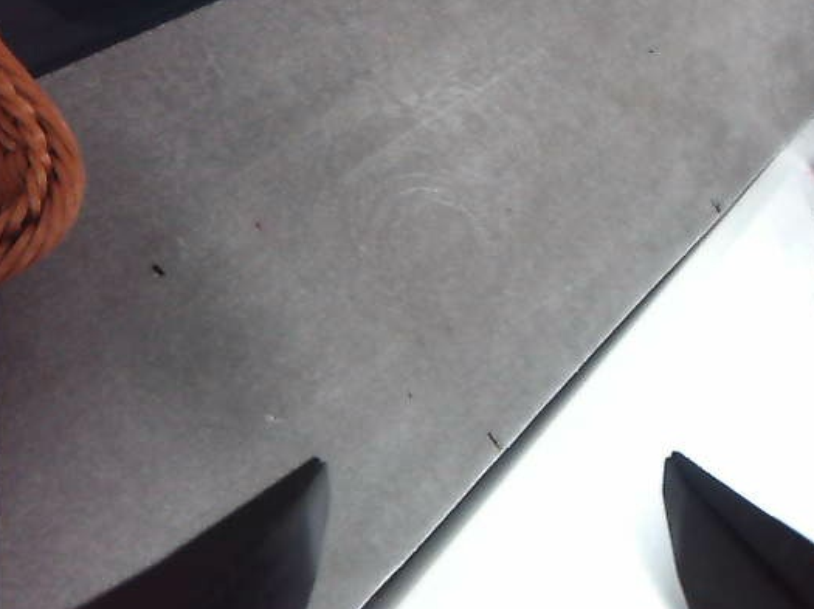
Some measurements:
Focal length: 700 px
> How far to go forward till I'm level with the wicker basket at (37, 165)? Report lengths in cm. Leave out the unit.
10.4
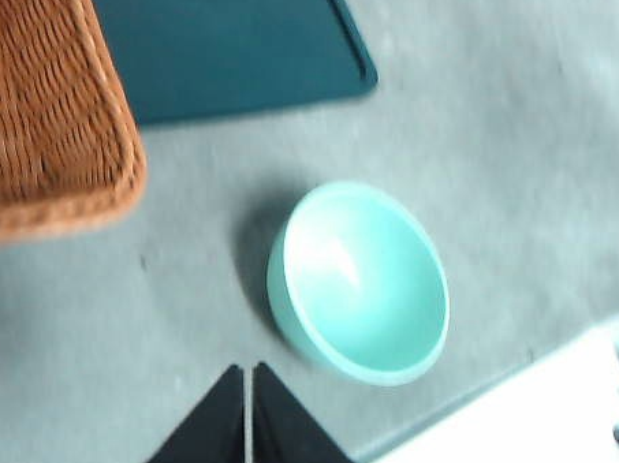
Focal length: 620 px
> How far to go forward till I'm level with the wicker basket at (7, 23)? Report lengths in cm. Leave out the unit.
27.6
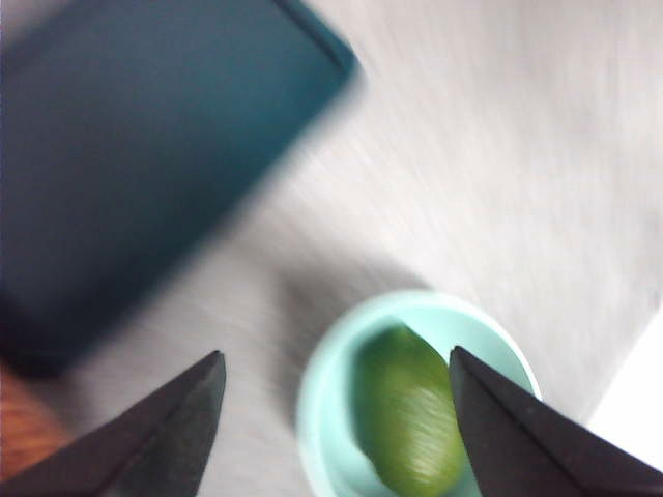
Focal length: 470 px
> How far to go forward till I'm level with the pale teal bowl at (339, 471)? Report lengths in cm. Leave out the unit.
9.5
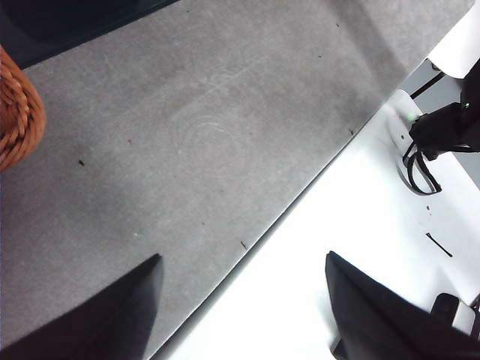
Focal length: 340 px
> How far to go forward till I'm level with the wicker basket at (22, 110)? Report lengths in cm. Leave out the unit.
10.4
